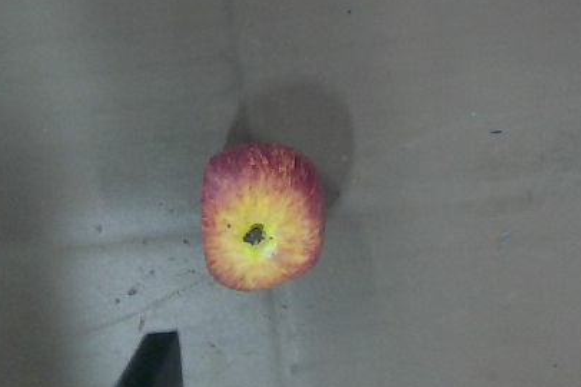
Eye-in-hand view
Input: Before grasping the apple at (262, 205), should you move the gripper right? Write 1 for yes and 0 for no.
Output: 0
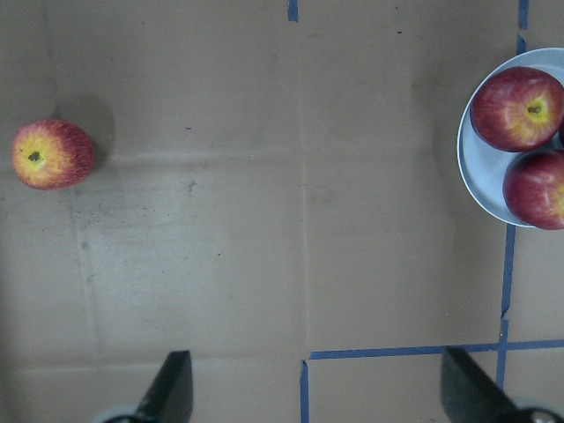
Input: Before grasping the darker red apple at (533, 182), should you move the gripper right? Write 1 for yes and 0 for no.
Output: 1
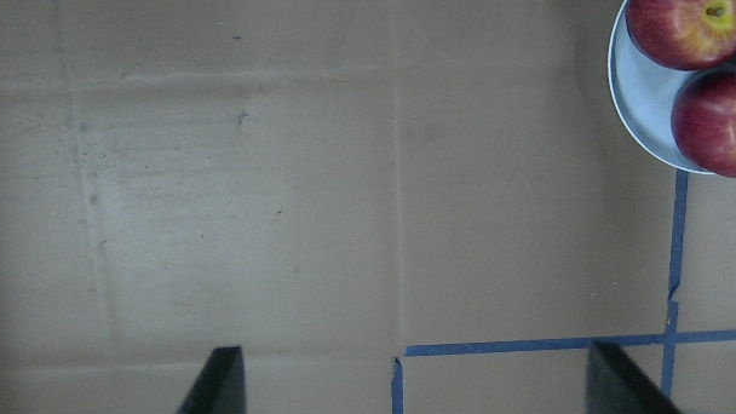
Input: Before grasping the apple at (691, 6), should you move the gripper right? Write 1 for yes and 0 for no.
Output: 1
